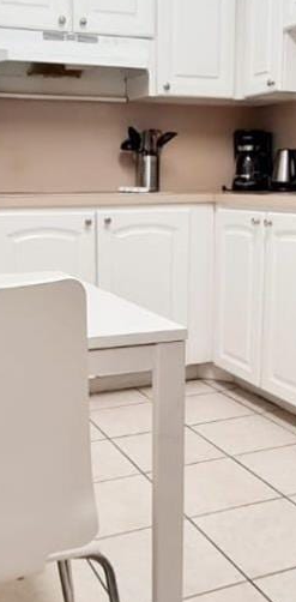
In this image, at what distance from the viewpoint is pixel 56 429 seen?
3.13 ft

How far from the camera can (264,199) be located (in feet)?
9.14

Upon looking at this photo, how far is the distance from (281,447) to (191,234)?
1112 millimetres

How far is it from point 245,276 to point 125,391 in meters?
0.81

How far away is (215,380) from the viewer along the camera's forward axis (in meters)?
3.40

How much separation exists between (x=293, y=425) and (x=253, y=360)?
0.33 metres

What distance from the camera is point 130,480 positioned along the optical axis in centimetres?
227

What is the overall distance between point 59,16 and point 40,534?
257 centimetres

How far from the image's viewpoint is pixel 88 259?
2947 millimetres

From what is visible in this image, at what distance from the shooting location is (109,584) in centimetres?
105

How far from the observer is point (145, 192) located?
10.9 ft

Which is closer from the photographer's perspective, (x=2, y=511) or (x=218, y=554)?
(x=2, y=511)

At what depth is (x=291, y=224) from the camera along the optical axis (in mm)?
2625

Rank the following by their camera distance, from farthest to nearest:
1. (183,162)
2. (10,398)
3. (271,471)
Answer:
(183,162) > (271,471) > (10,398)

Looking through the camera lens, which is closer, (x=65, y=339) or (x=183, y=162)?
(x=65, y=339)

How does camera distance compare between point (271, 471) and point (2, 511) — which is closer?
point (2, 511)

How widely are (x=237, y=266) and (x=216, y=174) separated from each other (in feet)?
3.00

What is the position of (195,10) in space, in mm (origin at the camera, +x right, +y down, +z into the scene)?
(233, -1409, 3239)

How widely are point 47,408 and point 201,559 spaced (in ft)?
3.47

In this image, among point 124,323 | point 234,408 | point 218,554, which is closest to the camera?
point 124,323

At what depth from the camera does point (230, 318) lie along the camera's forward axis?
3.12m

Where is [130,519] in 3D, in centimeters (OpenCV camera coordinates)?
(-5, 66, 201)

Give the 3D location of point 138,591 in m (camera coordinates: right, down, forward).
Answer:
(-0.02, 0.72, 1.66)
